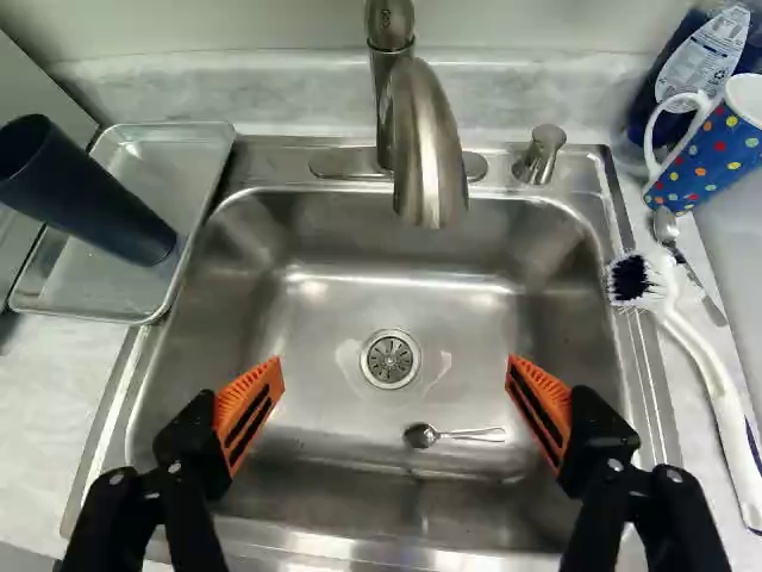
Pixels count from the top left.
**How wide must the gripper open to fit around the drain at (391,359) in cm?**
Just about 11.6cm.

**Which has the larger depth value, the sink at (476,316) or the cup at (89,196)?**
Farther: the sink

